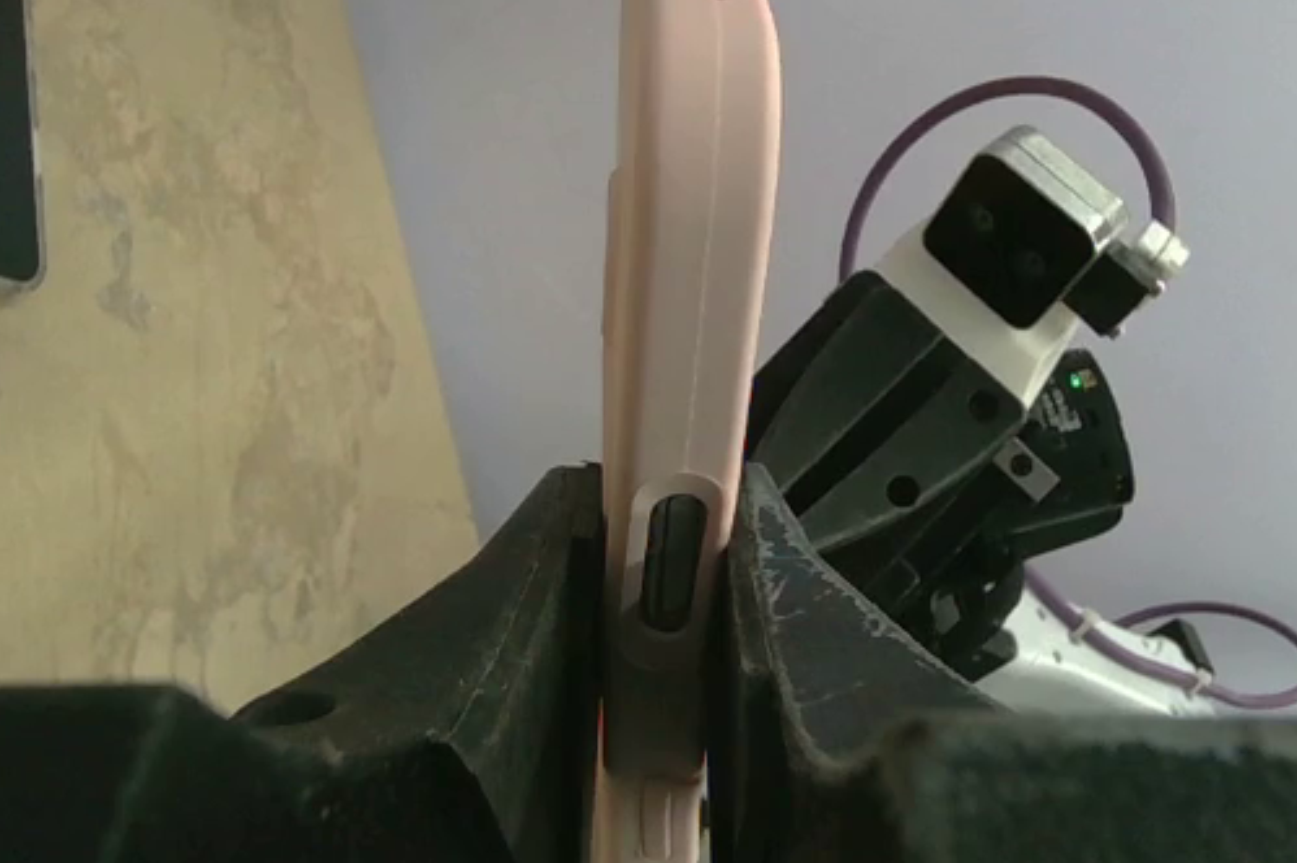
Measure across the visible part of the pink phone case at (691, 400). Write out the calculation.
Real size ≈ 1.3 cm
Edges: (604, 395), (746, 404)
Apparent size = √((746 − 604)² + (404 − 395)²) = 142 px
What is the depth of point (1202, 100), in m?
0.779
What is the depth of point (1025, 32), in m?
0.780
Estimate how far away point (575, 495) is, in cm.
12.5
